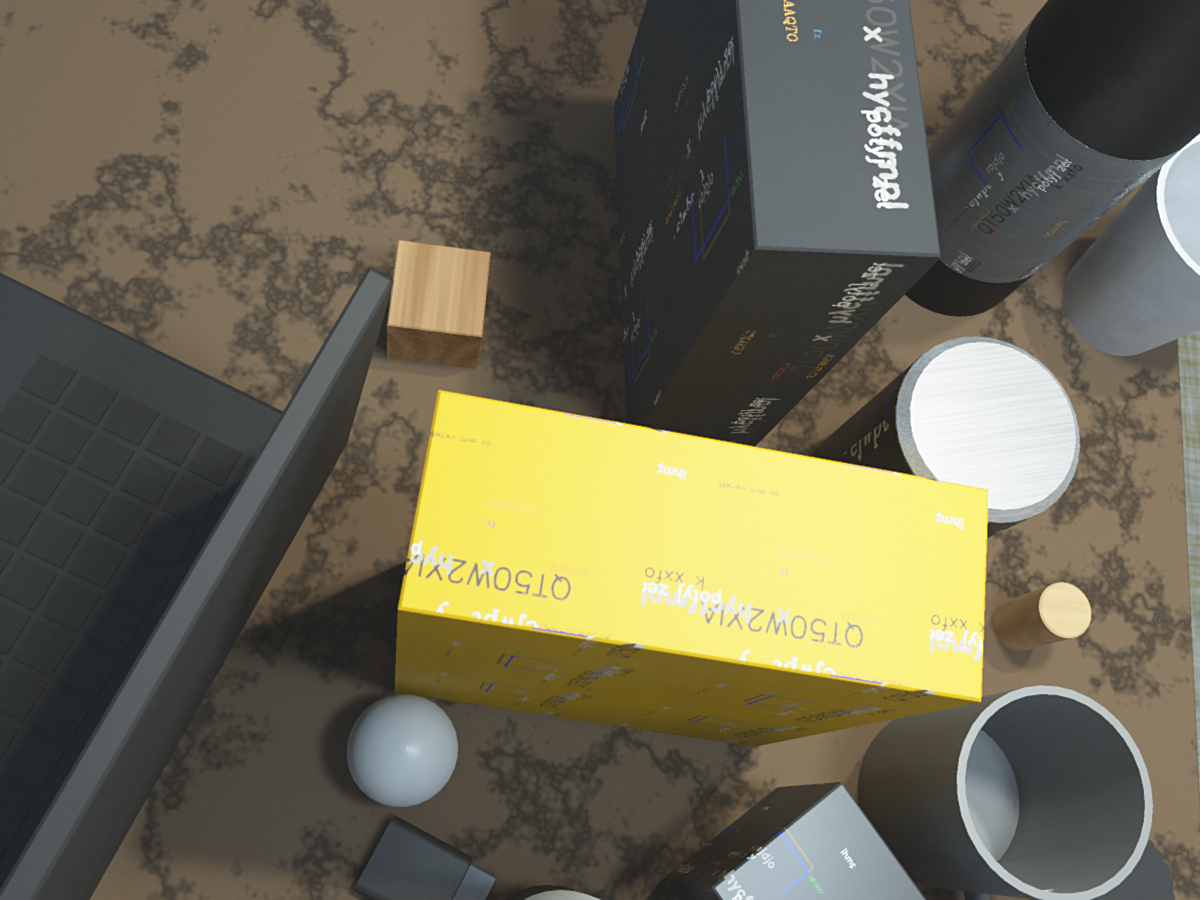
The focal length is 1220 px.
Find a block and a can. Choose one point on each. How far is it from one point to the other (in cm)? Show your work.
Block: pixel (437, 304), depth ≈ 51.3 cm
Can: pixel (971, 427), depth ≈ 45.8 cm
Difference in the image plane ≈ 21.4 cm
Depth difference = 51.3 - 45.8 = 5.5 cm
Straight-line distance = √(difference in the image plane² + depth difference²) = √(21.4² + 5.5²) = 22.1 cm
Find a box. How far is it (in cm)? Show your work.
Pixel: (683, 580)
Edges: (411, 540), (982, 642)
Span in the image = √((982 - 411)² + (642 - 540)²) = 580 px
Real span ≈ 15.3 cm
Distance = focal length · real span / span in the image = 1220 · 15.3 / 580 = 32.2 cm
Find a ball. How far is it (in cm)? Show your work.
Pixel: (402, 750)
Edges: (402, 694), (402, 806)
Span in the image = 806 - 694 = 112 px
Real span ≈ 4.1 cm
Distance = focal length · real span / span in the image = 1220 · 4.1 / 112 = 44.7 cm
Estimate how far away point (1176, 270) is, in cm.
51.8
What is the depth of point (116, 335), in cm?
51.5
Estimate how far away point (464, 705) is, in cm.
50.7
